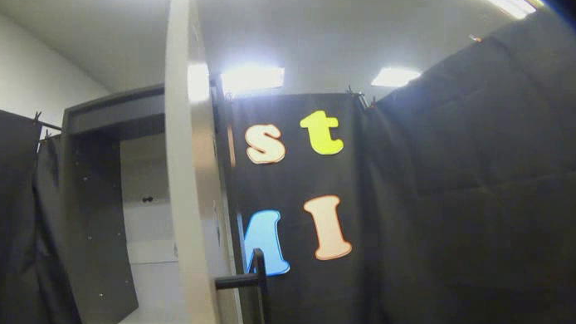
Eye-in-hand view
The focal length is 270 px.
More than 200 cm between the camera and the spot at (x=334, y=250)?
No.

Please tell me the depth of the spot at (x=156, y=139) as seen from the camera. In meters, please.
Somewhere near 0.809 m.

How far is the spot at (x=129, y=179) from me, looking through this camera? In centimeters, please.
75.3 cm from the camera.

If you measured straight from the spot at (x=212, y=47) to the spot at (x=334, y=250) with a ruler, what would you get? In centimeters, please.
It's about 229.2 cm.

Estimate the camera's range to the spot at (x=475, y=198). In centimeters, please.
Estimated at 70.5 cm.

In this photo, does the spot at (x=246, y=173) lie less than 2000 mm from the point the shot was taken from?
Yes.

